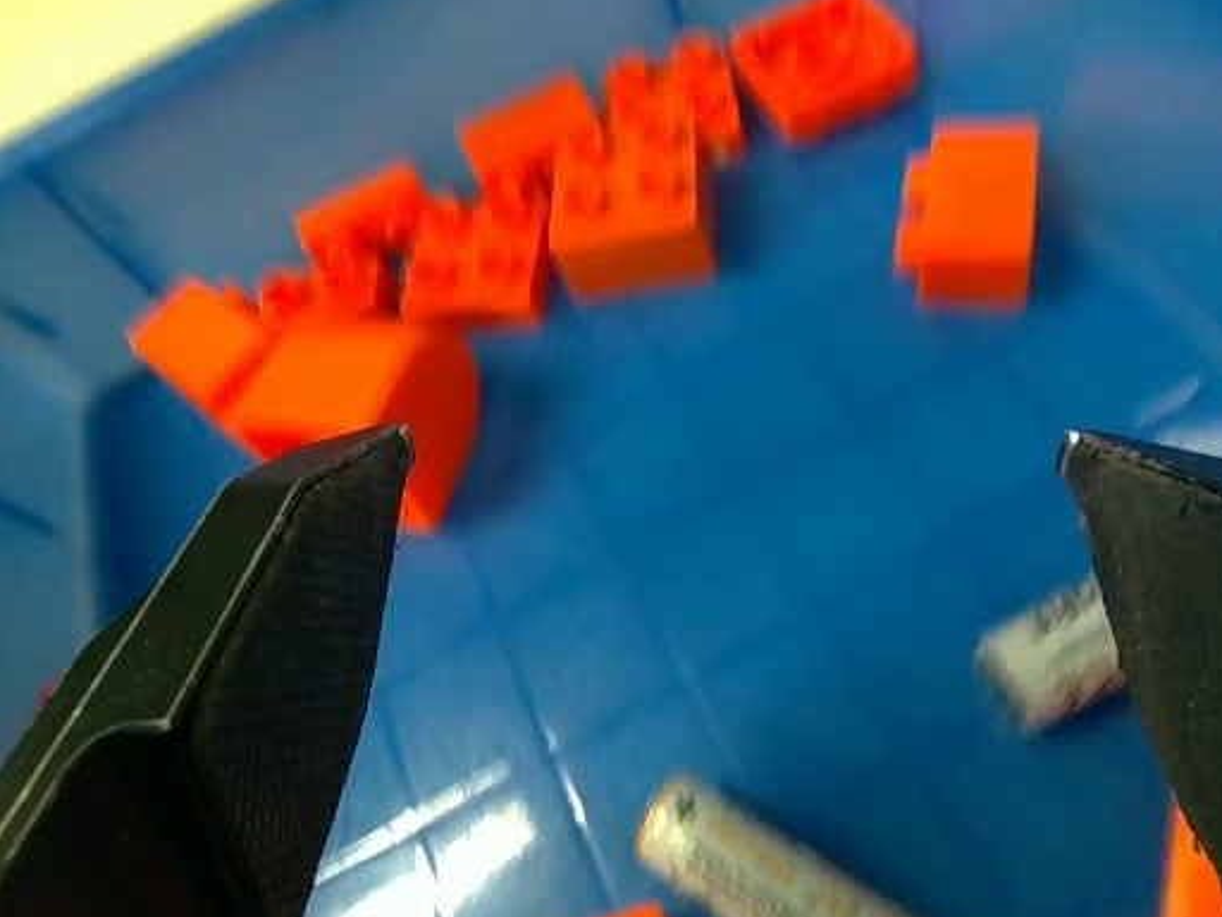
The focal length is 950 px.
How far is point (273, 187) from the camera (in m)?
0.220
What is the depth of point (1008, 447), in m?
0.157
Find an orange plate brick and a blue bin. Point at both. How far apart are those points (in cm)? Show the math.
Orange plate brick: at (831, 56), depth ≈ 20.7 cm
Blue bin: at (757, 614), depth ≈ 15.4 cm
Offset across the image ≈ 11.4 cm
Depth offset = 20.7 − 15.4 = 5.3 cm
Straight-line distance = √(offset across the image² + depth offset²) = √(11.4² + 5.3²) = 12.6 cm
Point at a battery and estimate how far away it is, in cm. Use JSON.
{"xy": [1053, 662], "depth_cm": 13.2}
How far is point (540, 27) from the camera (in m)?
0.224
